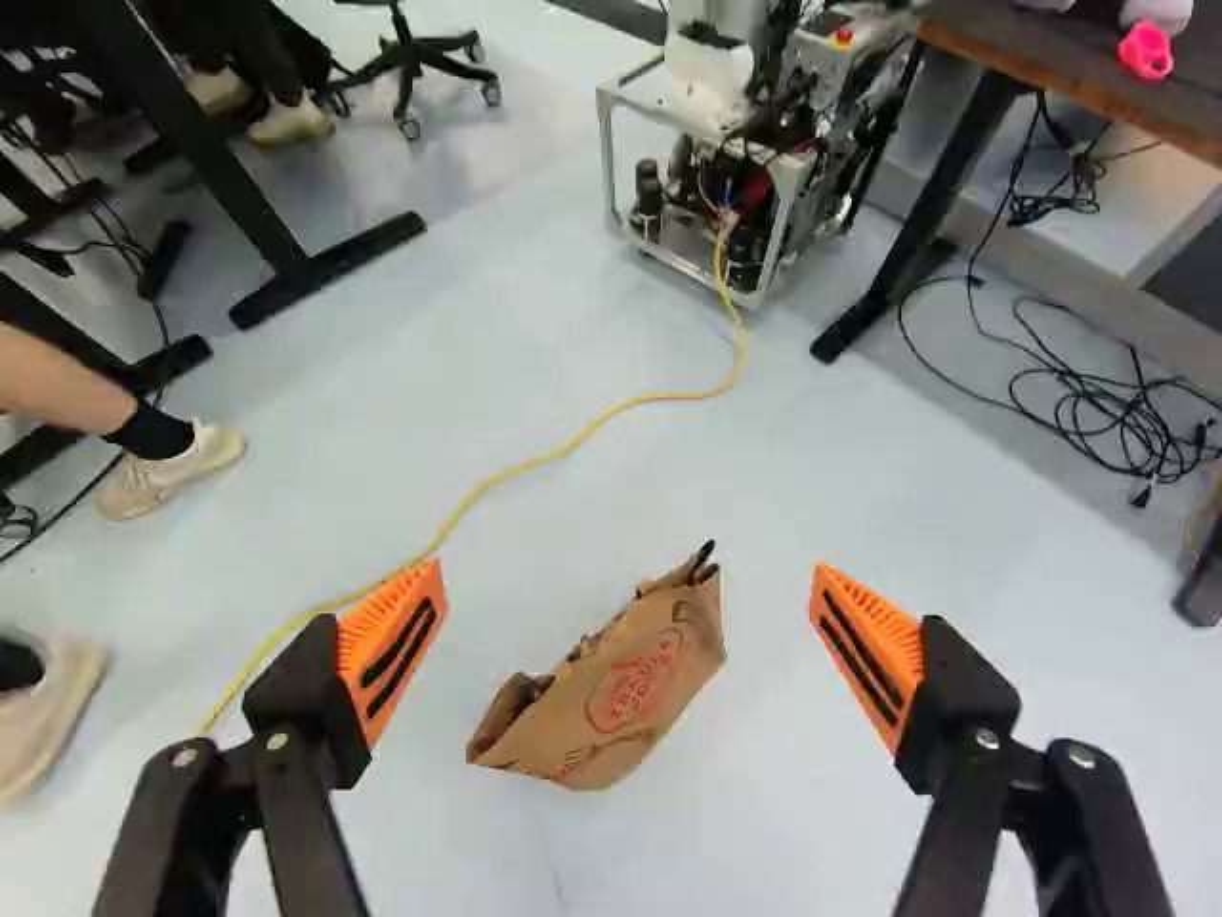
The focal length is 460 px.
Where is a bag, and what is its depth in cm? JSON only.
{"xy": [631, 692], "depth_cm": 65.1}
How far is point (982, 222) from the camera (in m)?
1.184
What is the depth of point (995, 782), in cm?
9.5
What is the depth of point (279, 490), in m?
0.990
